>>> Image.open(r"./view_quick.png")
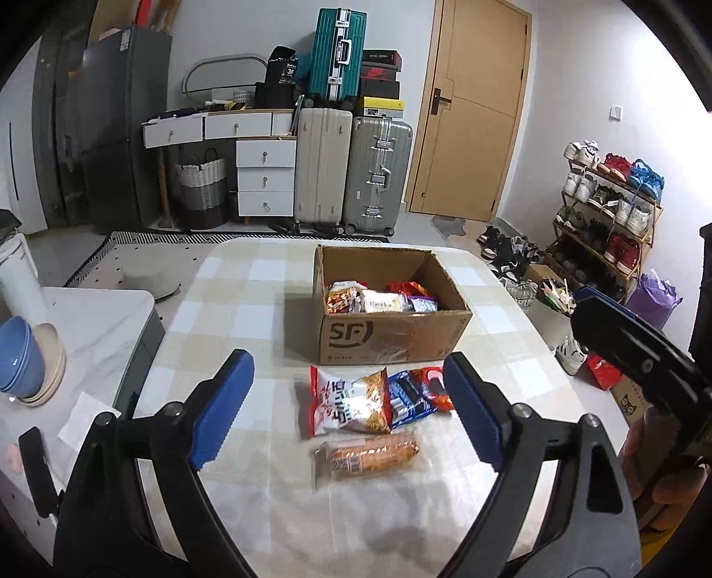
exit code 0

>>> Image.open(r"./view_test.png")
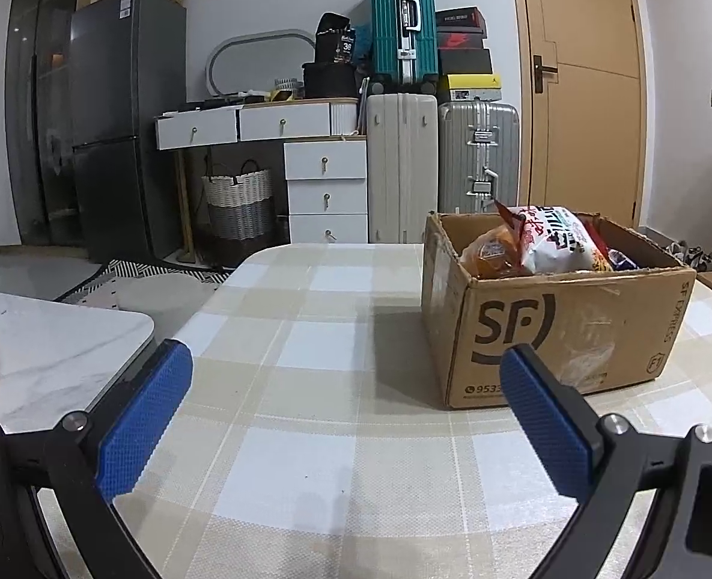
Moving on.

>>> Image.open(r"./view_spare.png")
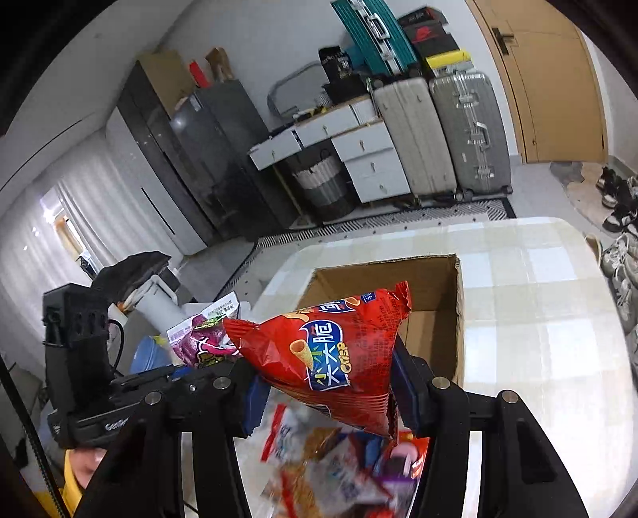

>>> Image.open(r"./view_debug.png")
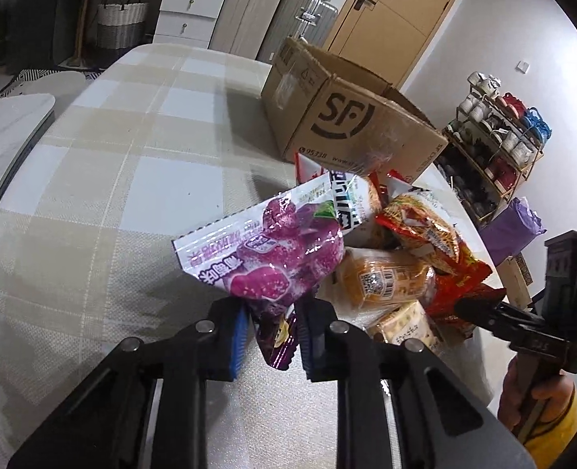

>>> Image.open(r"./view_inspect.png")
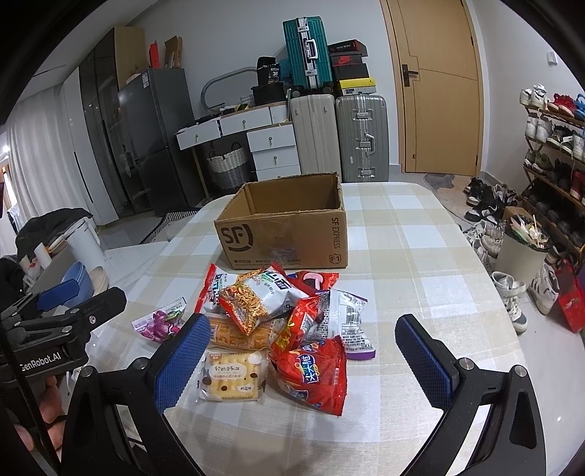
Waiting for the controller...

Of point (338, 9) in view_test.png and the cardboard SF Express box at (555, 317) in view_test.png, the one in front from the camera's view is the cardboard SF Express box at (555, 317) in view_test.png.
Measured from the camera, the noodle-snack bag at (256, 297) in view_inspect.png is 10.1 inches away.
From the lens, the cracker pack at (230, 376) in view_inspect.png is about 9.3 inches away.
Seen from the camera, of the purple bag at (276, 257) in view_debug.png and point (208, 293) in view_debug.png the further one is point (208, 293) in view_debug.png.
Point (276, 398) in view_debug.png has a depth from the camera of 5.2 inches.
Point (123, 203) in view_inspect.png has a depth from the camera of 90.4 inches.
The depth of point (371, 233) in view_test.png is 69.9 inches.
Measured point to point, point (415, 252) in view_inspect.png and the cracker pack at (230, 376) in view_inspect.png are 14.5 inches apart.
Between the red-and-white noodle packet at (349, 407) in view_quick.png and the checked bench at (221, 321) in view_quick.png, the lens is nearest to the red-and-white noodle packet.
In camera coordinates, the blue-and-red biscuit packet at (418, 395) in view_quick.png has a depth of 14.8 inches.
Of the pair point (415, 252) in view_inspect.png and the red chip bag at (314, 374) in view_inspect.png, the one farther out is point (415, 252) in view_inspect.png.
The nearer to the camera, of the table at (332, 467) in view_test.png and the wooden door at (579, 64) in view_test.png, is the table.
